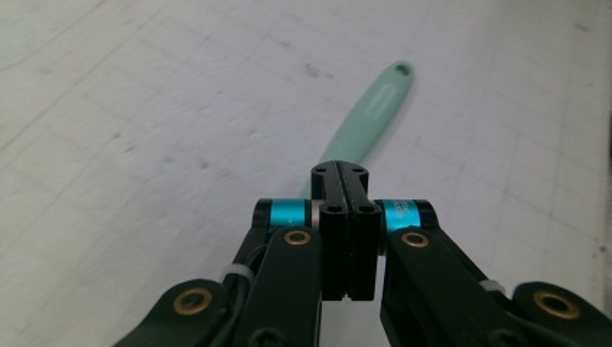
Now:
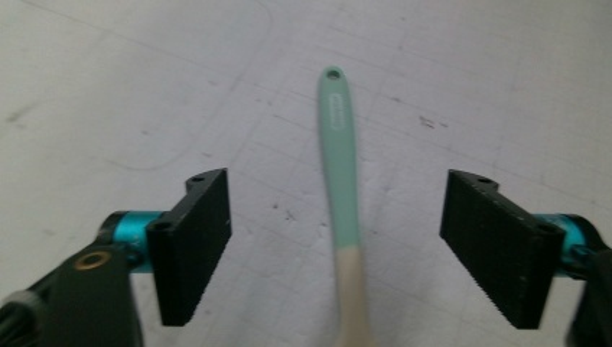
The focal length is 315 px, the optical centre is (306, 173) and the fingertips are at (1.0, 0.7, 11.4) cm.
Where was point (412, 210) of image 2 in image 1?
[273, 156]
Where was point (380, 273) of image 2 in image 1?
[220, 218]
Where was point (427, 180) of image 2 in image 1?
[298, 128]
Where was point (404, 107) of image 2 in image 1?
[291, 53]
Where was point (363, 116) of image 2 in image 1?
[243, 56]
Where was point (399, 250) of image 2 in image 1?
[247, 196]
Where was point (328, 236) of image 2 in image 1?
[170, 173]
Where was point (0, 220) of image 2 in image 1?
out of view
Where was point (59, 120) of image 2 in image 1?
out of view
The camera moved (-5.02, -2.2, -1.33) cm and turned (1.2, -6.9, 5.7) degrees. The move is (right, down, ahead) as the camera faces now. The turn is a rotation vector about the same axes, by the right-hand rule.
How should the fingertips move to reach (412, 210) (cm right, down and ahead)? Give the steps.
In image 1: (273, 156)
Lens distortion: small
Corrected for the turn = (273, 156) rotated by (-1.2, 6.9, -5.7) degrees = (310, 164)
Parallax in x = 310 - 412 = -102 px
Pixels from centre = 310 - 306 = 4 px
Depth = (focal length · move right - pixels from centre · move ahead) / parallax = (315 · (-5.02) - 4 · (-1.33)) / (-102) = (-1581.3 - (-5.32)) / (-102) = -1575.98 / (-102) = 15.5 cm
Right of the camera = (x - centre x) · depth / focal length = (412 - 306) · 15.5 / 315 = 5.2 cm
Down from the camera = (y - centre y) · depth / focal length = (210 - 173) · 15.5 / 315 = 1.8 cm
Offset = (right, down, depth) - fingertips = (5.2, 1.8, 15.5) - (1.0, 0.7, 11.4) = (4.2, 1.1, 4.1) cm
Between the fingers? no
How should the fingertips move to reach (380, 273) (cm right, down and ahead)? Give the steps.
In image 1: (220, 218)
Lens distortion: small
Corrected for the turn = (220, 218) rotated by (-1.2, 6.9, -5.7) degrees = (264, 230)
Parallax in x = 264 - 380 = -116 px
Pixels from centre = 264 - 306 = -42 px
Depth = (focal length · move right - pixels from centre · move ahead) / parallax = (315 · (-5.02) - (-42) · (-1.33)) / (-116) = (-1581.3 - 55.86) / (-116) = -1637.16 / (-116) = 14.1 cm
Right of the camera = (x - centre x) · depth / focal length = (380 - 306) · 14.1 / 315 = 3.3 cm
Down from the camera = (y - centre y) · depth / focal length = (273 - 173) · 14.1 / 315 = 4.5 cm
Offset = (right, down, depth) - fingertips = (3.3, 4.5, 14.1) - (1.0, 0.7, 11.4) = (2.3, 3.8, 2.7) cm
Between the fingers? no
